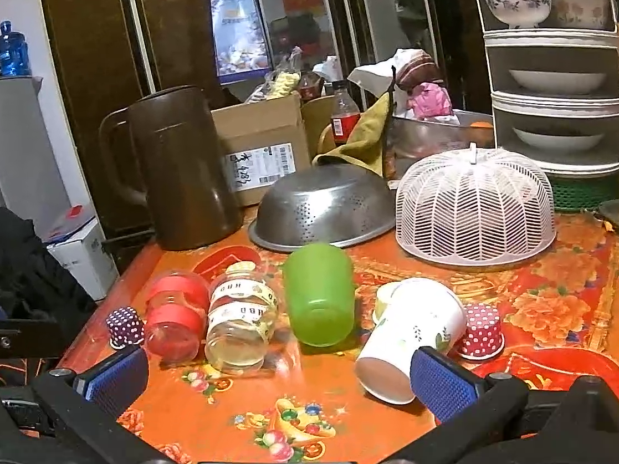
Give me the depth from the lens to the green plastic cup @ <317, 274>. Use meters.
0.382 metres.
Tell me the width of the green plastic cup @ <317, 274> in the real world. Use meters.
0.063 metres.
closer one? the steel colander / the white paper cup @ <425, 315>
The white paper cup.
